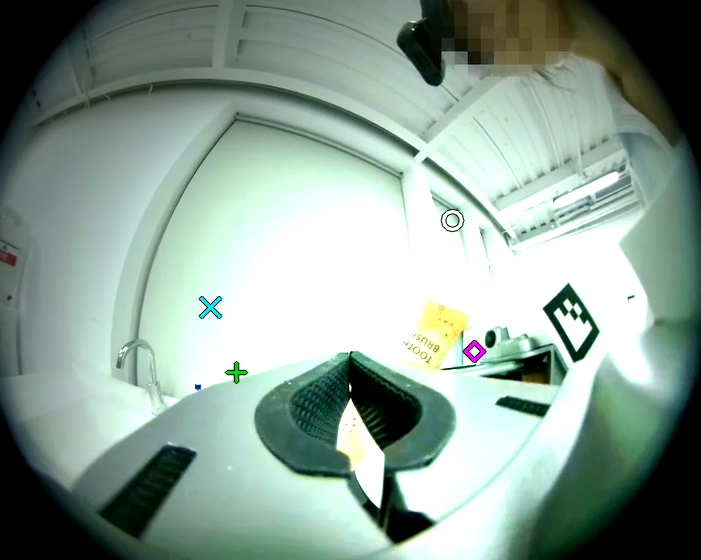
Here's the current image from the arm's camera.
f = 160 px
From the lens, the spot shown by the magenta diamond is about 1387 millimeters away.
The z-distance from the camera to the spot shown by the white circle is 1727 millimeters.
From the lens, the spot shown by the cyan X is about 559 millimeters away.
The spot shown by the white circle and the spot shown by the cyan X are 2295 millimeters apart.
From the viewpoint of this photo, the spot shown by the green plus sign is 540 millimeters away.
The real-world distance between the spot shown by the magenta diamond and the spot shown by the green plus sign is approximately 1981 millimeters.
